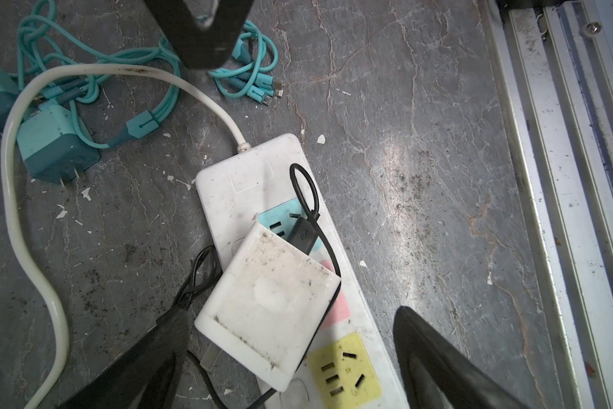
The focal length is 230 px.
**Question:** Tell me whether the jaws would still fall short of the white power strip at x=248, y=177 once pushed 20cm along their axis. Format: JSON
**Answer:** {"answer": false}

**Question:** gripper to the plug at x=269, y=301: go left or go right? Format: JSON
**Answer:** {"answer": "left"}

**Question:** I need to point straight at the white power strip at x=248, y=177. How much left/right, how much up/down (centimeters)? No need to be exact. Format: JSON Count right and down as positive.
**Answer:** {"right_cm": -3, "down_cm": -3}

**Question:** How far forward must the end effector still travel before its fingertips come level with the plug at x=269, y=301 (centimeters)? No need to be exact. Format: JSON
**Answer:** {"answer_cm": 2}

